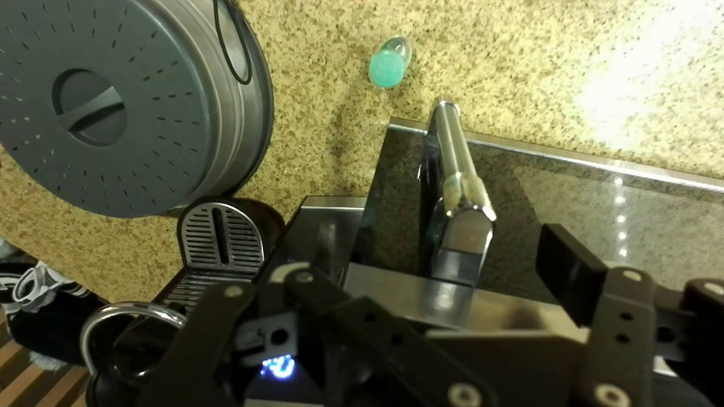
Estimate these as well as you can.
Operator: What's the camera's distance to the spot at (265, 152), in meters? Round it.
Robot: approx. 0.44 m
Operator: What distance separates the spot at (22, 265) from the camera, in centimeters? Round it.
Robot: approx. 77 cm
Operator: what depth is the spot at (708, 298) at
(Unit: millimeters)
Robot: approx. 111 mm
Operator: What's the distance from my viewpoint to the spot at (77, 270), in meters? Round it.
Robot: approx. 0.54 m
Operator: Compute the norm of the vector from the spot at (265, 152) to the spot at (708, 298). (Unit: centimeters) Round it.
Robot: approx. 39 cm
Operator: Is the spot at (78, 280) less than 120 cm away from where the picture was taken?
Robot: yes
